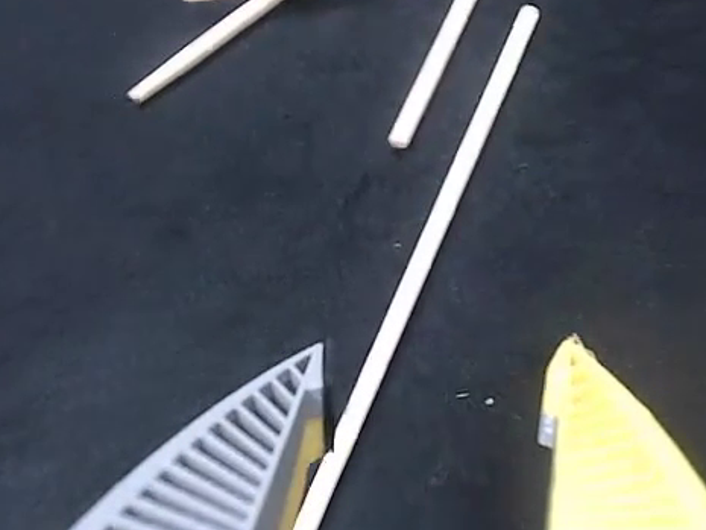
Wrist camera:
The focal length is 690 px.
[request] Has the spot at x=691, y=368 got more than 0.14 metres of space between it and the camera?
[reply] yes
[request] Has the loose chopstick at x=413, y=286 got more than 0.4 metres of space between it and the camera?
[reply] no
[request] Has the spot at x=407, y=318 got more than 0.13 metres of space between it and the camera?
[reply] yes
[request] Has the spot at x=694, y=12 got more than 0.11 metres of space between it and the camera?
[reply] yes
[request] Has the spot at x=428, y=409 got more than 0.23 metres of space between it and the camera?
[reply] no
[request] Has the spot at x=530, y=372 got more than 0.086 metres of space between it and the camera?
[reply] yes
